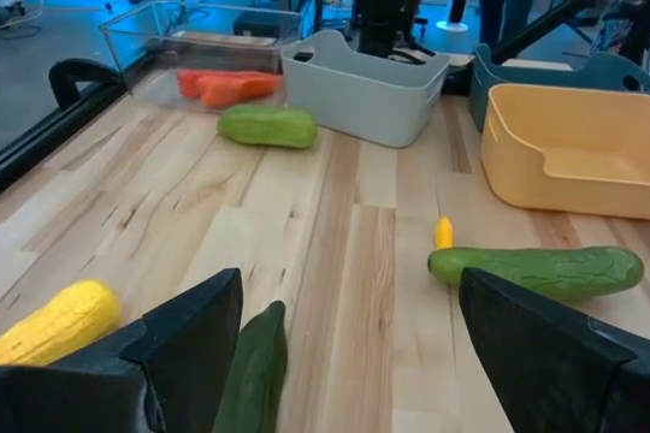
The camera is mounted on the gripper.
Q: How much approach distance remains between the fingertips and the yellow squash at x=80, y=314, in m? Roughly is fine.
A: Around 0.12 m forward.
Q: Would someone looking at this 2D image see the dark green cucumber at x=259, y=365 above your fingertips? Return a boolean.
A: False.
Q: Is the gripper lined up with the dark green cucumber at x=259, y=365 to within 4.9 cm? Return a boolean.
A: false
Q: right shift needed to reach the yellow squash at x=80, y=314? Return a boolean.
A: false
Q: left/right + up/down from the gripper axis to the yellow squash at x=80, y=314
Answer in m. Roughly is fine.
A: Shift 0.17 m left and 0.09 m down.
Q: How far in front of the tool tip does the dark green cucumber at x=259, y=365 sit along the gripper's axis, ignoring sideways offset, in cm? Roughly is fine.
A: The dark green cucumber at x=259, y=365: 10 cm.
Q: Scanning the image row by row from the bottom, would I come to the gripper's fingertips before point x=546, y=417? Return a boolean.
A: False.
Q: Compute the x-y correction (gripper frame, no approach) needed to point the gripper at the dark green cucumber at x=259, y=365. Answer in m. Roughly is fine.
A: Shift 0.05 m left and 0.11 m down.
